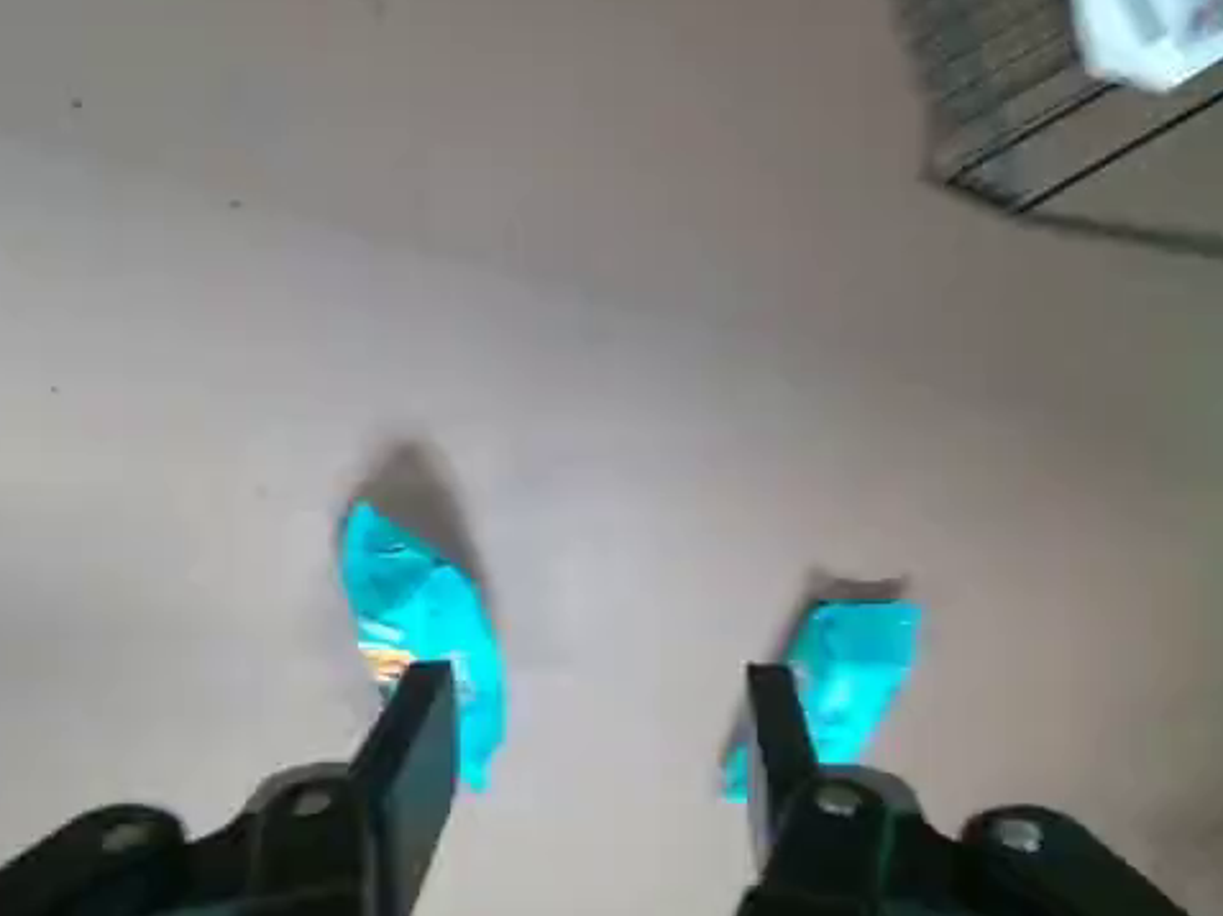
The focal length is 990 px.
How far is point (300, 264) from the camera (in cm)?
35.4
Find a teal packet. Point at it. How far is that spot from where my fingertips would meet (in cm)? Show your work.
Where the fingertips would meet: pixel (604, 704), depth ≈ 15.6 cm
Teal packet: pixel (418, 610), depth ≈ 36.7 cm
Forward = object depth - fingertip depth = 36.7 - 15.6 = 21.1 cm
Right of the fingertips ≈ -8.0 cm
Down from the fingertips ≈ 3.9 cm
Total distance = √(forward² + right² + down²) = √(21.1² + (-8.0)² + 3.9²) = 22.9 cm
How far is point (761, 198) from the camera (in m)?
0.388
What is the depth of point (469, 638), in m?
0.393
